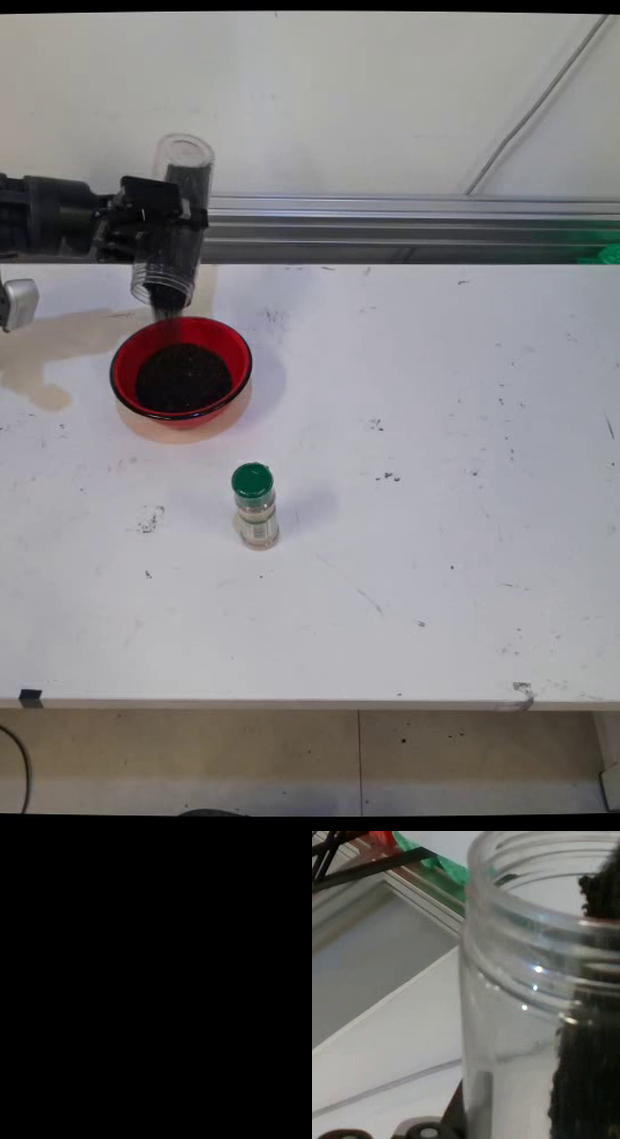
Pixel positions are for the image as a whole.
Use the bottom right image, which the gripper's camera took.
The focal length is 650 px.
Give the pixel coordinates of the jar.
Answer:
(530, 1082)

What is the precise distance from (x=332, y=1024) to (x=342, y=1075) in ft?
0.366

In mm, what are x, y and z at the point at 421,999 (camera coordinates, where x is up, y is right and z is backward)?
(-20, -60, -887)

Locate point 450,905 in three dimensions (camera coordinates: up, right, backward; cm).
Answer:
(10.9, -2.2, -89.6)

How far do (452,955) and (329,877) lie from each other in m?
0.217

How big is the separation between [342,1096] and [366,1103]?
0.044m

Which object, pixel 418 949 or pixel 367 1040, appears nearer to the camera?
pixel 367 1040

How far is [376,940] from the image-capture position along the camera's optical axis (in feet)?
3.440

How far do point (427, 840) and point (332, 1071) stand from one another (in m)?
0.327

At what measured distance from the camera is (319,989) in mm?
1005

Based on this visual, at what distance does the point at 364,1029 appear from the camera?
34.93 inches

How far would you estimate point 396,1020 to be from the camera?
0.877 metres

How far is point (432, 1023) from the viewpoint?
84.1 centimetres

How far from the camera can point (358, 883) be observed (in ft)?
3.681

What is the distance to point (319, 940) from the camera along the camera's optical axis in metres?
1.098

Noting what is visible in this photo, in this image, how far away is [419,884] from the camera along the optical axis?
980 millimetres
